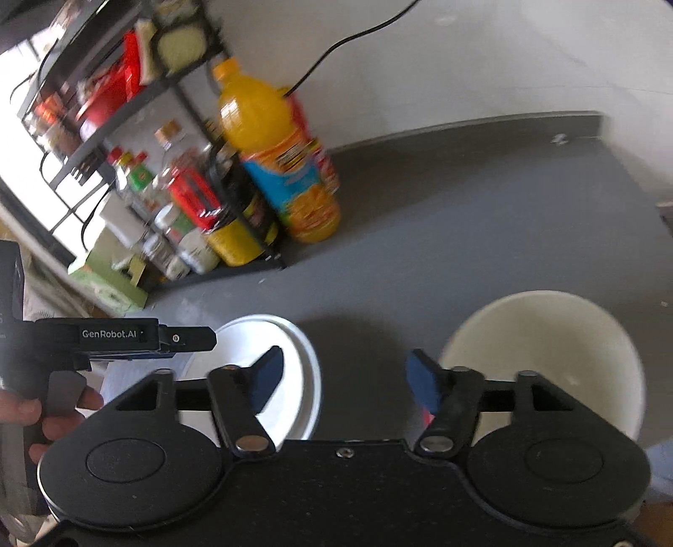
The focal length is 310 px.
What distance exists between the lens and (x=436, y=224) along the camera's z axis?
40.8 centimetres

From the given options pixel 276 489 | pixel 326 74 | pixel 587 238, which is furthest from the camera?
pixel 326 74

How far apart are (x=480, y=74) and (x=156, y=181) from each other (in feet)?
1.703

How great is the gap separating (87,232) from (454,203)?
677 mm

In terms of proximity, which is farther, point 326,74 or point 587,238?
point 326,74

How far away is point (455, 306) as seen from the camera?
0.339 metres

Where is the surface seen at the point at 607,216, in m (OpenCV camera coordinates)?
(0.361, -0.086, 0.313)

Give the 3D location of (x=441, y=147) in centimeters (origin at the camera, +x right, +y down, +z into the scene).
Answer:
(15.7, -22.2, 47.5)

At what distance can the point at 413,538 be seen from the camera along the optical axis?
0.034 metres

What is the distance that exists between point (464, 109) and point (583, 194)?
23.2 cm

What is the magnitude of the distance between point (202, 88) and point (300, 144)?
25.3 cm

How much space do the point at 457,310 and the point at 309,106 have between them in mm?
381

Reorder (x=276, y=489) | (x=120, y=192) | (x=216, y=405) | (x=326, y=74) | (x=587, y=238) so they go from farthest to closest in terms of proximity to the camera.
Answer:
1. (x=120, y=192)
2. (x=326, y=74)
3. (x=587, y=238)
4. (x=216, y=405)
5. (x=276, y=489)

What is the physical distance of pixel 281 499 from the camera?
0.042 meters

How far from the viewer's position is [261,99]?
0.297m

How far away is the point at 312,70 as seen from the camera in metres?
0.360

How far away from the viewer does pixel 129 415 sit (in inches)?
2.15

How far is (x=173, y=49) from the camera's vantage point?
24.7 cm

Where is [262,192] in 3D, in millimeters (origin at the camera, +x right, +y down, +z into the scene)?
(-114, -116, 393)

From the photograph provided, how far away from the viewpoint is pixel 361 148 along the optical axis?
19.43 inches

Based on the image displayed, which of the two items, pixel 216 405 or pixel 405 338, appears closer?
pixel 216 405

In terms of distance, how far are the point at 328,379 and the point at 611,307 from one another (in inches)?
13.56

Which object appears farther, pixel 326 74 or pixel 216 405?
pixel 326 74
